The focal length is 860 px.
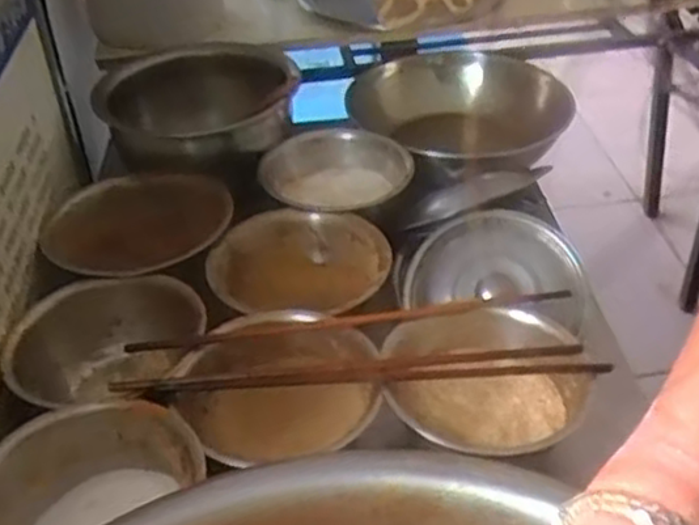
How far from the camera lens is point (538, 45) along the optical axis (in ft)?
4.842

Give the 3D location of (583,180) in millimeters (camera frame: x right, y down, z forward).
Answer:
(591, -209, 2172)

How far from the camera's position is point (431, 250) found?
896 millimetres

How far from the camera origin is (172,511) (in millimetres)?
555

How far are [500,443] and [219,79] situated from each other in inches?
25.18

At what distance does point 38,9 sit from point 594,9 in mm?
870

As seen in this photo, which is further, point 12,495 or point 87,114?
point 87,114

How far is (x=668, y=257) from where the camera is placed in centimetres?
212.2

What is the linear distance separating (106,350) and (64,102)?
0.454 meters

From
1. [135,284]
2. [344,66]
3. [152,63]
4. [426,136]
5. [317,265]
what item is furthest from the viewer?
[344,66]

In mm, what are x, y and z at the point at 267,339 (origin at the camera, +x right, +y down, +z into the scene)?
(-76, 72, 808)

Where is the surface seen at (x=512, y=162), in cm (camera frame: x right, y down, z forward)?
(20.5, -12.5, 107.9)

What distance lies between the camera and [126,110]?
1081mm

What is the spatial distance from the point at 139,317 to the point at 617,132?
1.651 m

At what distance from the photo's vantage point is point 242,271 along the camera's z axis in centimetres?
91.6

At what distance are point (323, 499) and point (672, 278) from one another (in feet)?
5.668

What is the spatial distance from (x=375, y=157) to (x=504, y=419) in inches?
16.74

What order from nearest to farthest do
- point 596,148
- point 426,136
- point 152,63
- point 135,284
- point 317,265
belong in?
point 135,284 → point 317,265 → point 152,63 → point 426,136 → point 596,148

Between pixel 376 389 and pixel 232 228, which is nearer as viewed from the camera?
pixel 376 389

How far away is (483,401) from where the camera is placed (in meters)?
0.800

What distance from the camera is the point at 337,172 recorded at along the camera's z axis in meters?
1.080

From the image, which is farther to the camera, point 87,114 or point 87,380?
point 87,114

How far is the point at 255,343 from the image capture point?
2.645ft
